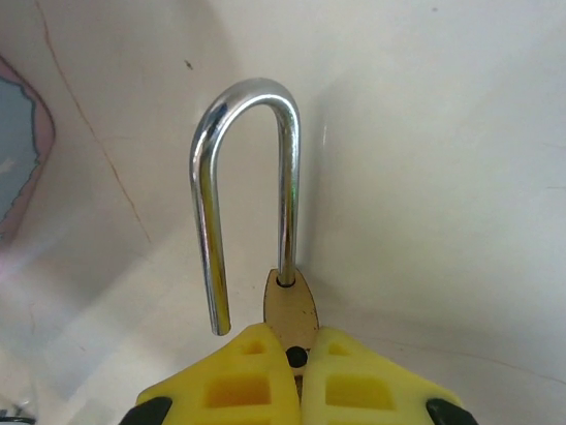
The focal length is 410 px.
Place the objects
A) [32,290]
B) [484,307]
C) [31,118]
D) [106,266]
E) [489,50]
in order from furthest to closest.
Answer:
[32,290]
[106,266]
[31,118]
[484,307]
[489,50]

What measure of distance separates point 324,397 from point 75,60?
9.6 centimetres

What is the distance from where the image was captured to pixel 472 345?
0.10 meters

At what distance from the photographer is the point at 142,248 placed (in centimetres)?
13.7

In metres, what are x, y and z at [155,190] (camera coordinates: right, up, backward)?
(-0.036, 0.006, -0.117)

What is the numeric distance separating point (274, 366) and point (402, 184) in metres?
0.04

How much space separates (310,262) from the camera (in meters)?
0.11

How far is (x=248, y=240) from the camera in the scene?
112 millimetres

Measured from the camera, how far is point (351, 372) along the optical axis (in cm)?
7.2

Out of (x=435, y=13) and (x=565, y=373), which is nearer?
(x=435, y=13)

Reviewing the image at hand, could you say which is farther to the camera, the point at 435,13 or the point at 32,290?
the point at 32,290

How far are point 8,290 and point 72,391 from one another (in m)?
0.10

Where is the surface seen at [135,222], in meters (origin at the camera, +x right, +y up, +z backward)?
(-0.047, -0.003, -0.130)

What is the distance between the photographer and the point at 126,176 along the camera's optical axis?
0.389 ft

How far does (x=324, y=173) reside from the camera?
3.48 inches

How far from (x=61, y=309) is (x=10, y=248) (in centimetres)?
3.8

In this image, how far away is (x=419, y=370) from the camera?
111mm
